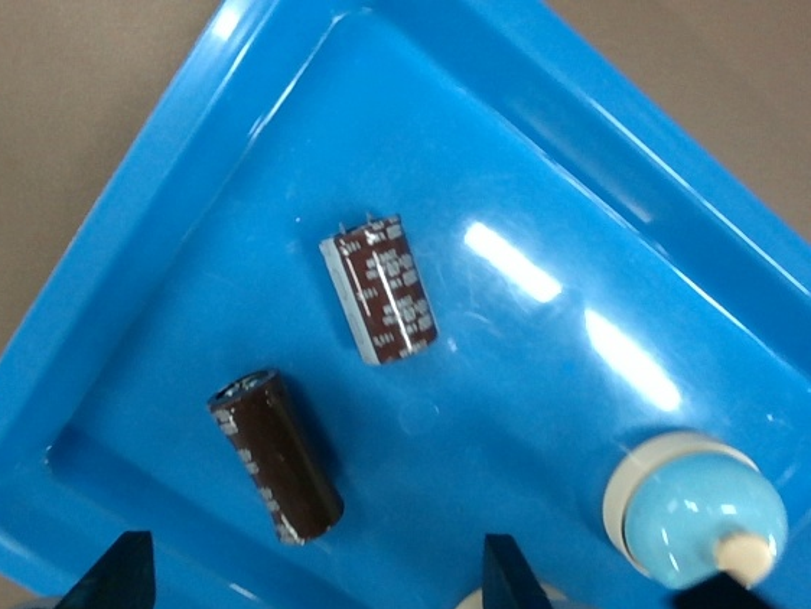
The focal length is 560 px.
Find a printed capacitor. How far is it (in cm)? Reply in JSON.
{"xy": [380, 287], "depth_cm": 18.6}
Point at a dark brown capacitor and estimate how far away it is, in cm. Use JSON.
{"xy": [276, 455], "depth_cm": 19.6}
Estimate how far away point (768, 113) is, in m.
0.208
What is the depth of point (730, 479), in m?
0.212
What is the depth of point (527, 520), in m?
0.241
